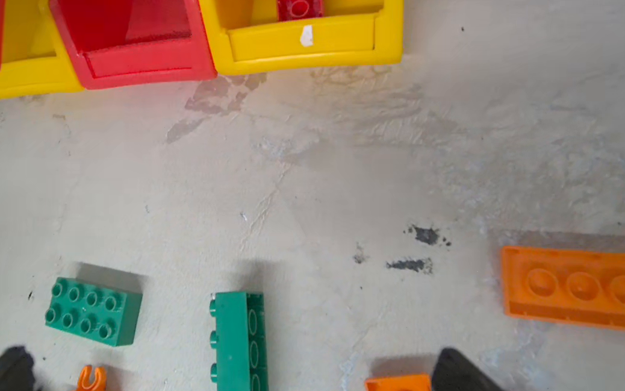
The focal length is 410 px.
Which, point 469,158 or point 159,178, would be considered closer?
point 469,158

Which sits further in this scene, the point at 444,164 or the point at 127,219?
the point at 127,219

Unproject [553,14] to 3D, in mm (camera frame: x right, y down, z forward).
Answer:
(139, -102, 264)

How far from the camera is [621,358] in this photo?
0.741ft

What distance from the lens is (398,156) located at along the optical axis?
0.264 meters

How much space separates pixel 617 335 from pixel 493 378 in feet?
0.187

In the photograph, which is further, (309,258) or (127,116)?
(127,116)

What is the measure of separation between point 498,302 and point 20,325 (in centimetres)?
32.9

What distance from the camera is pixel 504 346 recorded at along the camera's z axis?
0.771ft

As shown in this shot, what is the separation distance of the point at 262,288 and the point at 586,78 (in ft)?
0.706

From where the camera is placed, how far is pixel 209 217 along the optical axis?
0.279 meters

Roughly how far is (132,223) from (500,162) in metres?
0.244

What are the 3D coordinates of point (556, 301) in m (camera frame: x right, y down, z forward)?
(0.111, 0.045, 0.225)

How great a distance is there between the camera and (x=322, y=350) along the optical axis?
25.0 cm

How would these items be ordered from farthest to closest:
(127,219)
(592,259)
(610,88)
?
(127,219) > (610,88) > (592,259)

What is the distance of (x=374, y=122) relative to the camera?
0.271 metres

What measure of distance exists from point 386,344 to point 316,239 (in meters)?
0.065

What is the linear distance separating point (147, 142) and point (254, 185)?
0.099 metres

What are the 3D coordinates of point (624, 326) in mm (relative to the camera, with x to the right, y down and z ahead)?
(133, 52, 218)

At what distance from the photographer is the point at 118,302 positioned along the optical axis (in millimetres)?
258

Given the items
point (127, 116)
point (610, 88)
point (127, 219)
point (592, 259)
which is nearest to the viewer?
point (592, 259)

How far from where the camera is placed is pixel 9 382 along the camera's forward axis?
3.11 inches

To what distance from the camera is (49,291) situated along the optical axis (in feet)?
0.964
